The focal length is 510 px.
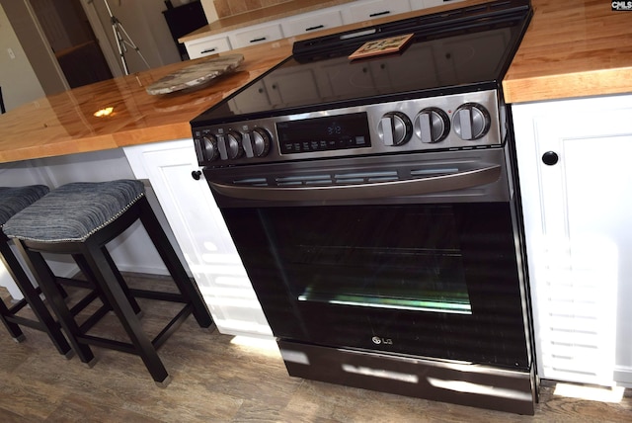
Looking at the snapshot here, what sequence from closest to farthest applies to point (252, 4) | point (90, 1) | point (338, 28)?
point (338, 28) → point (252, 4) → point (90, 1)

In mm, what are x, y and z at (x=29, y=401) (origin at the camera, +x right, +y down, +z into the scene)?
(-1183, 784, 2117)

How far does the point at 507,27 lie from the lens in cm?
141

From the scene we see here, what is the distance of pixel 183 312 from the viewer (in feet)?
6.95

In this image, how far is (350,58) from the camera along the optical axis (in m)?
1.51

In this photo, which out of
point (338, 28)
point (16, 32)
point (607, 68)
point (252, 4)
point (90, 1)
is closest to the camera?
point (607, 68)

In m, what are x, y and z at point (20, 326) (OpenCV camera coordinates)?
(-1.51, 0.59, 2.62)

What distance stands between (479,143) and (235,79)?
1017mm

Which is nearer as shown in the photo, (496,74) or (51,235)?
(496,74)

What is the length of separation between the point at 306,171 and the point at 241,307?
0.82 m

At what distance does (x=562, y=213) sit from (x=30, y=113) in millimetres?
2285

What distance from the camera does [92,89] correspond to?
258 cm

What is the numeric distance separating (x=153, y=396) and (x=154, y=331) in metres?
0.43

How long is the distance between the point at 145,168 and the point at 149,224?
33cm

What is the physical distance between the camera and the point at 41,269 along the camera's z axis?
1968 mm

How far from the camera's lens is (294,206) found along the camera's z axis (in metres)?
1.38

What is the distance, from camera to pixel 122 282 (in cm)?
231

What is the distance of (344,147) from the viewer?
3.97 feet

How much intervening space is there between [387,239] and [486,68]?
0.48 meters

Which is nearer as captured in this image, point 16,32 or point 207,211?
point 207,211

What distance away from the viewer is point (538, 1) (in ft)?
5.32

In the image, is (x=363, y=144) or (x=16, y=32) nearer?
(x=363, y=144)

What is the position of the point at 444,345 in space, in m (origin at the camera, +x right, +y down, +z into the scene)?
(0.36, 0.38, 1.44)
